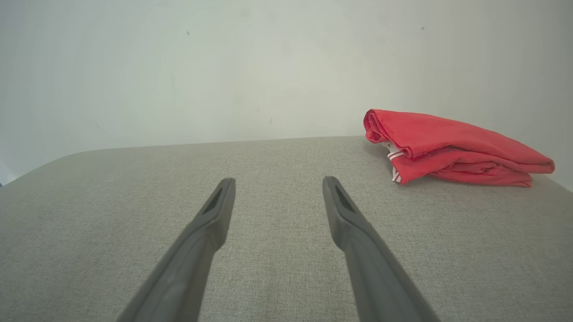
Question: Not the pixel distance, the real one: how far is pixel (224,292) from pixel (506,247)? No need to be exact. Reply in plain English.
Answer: Around 27 centimetres, point to point.

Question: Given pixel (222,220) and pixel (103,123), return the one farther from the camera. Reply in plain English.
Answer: Pixel (103,123) sits farther back.

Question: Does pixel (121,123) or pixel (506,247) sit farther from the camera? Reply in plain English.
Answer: pixel (121,123)

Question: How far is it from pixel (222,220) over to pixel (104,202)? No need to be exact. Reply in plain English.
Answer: Looks like 33 centimetres.

